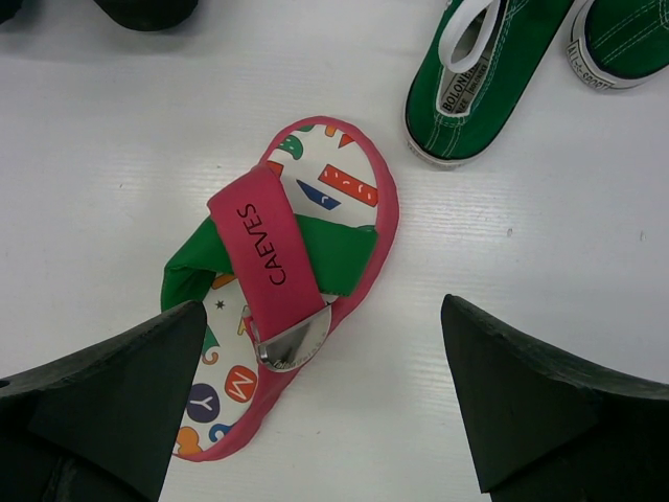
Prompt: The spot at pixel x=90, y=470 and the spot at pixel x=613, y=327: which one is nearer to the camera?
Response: the spot at pixel x=90, y=470

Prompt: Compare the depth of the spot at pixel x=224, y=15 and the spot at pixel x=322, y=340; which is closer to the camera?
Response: the spot at pixel x=322, y=340

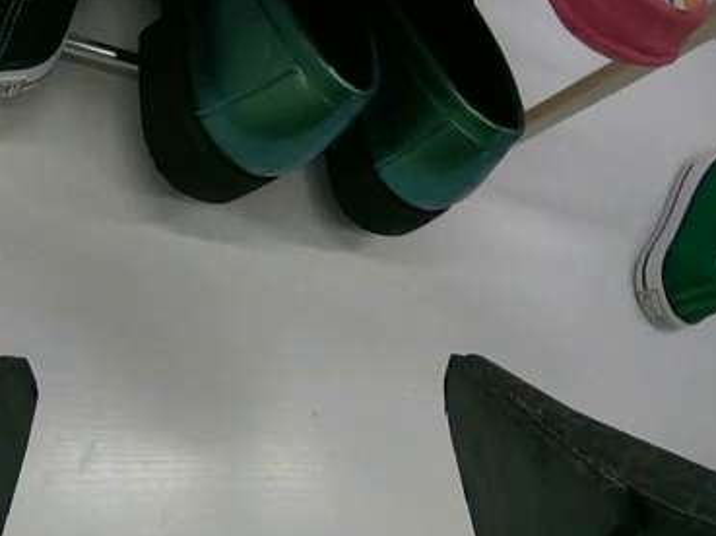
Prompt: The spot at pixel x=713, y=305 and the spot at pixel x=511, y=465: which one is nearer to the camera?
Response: the spot at pixel x=511, y=465

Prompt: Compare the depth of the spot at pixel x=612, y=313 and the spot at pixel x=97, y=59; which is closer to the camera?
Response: the spot at pixel x=97, y=59

